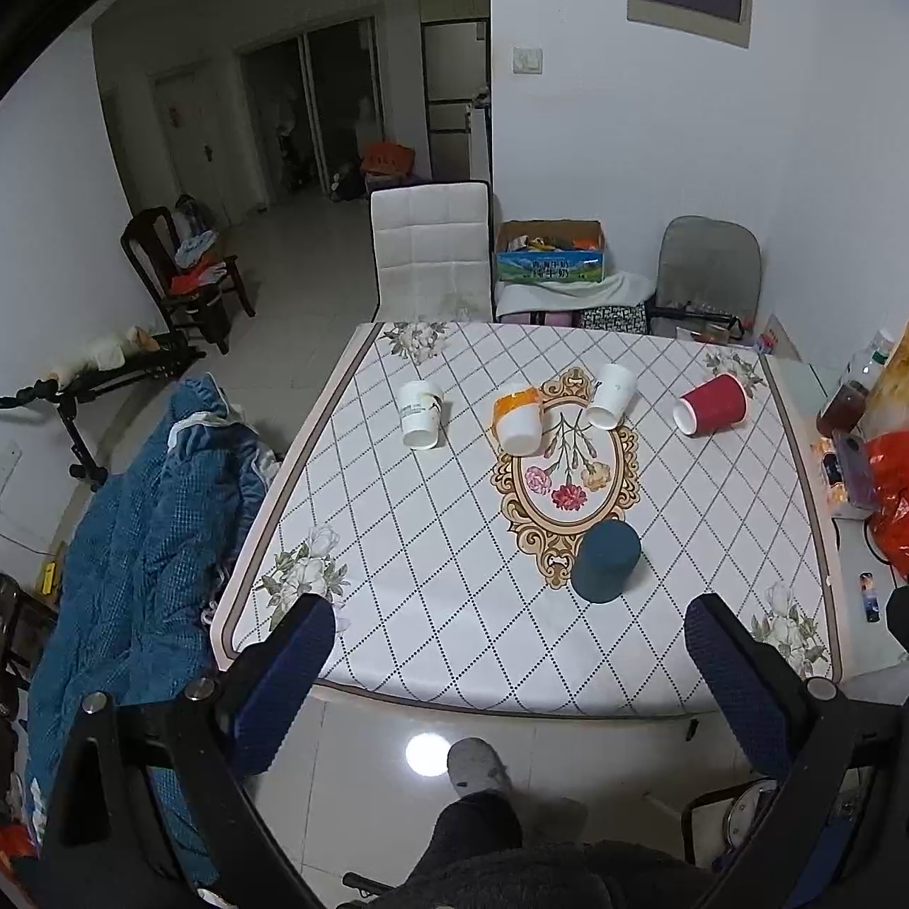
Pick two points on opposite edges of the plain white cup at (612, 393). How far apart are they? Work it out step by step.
Actual size ≈ 10.9 cm
Endpoints: (600, 428), (623, 366)
Size in the image = sqrt((623 - 600)^2 + (428 - 366)^2) = 66 px
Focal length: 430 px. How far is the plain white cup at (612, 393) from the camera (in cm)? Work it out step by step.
Distance = focal length * actual size / size in the image = 430 * 10.9 / 66 = 71.0 cm
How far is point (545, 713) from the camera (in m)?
0.451
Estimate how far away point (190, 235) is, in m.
2.449
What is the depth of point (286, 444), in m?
1.632
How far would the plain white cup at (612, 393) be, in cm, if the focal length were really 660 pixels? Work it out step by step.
Distance = focal length * actual size / size in the image = 660 * 10.9 / 66 = 109.0 cm
